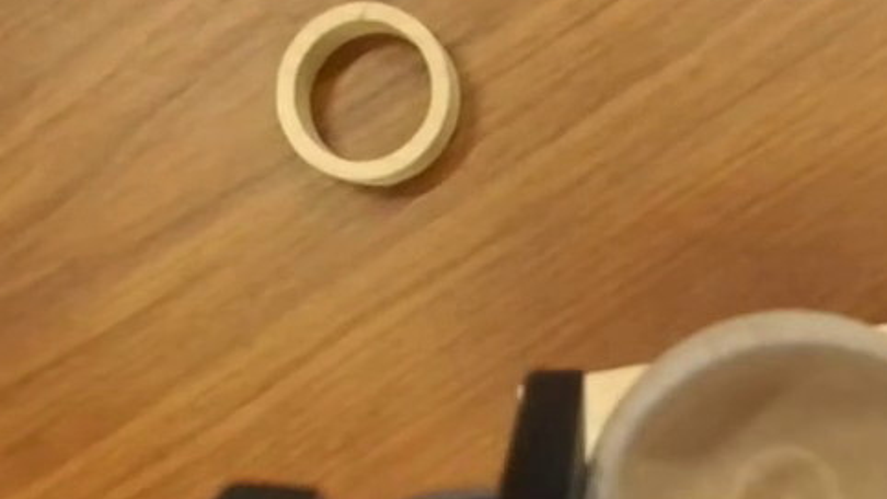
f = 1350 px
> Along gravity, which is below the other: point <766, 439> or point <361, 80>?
point <361, 80>
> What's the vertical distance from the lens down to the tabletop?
30.6 centimeters
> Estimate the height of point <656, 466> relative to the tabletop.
14.0 centimeters
